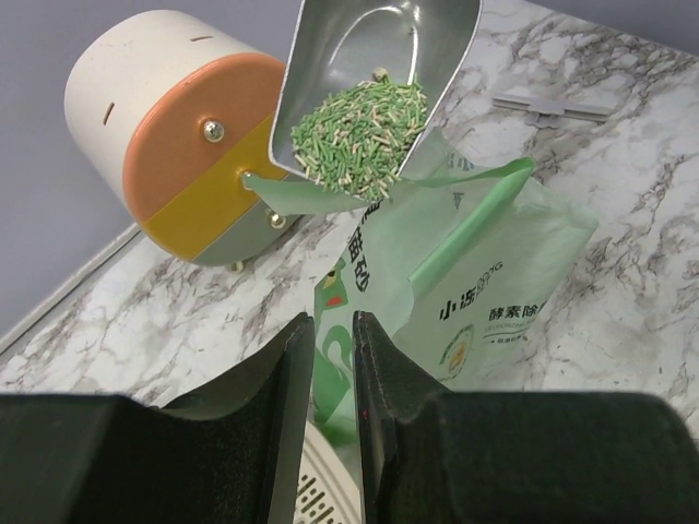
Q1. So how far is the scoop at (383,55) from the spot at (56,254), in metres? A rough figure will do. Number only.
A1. 0.60

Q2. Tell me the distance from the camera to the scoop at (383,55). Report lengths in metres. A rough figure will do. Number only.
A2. 0.23

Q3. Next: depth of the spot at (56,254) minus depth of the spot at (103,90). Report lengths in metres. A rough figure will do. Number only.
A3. 0.21

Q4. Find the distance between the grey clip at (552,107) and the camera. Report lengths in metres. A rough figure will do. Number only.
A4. 0.55

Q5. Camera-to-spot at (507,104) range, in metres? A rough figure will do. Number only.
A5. 0.59

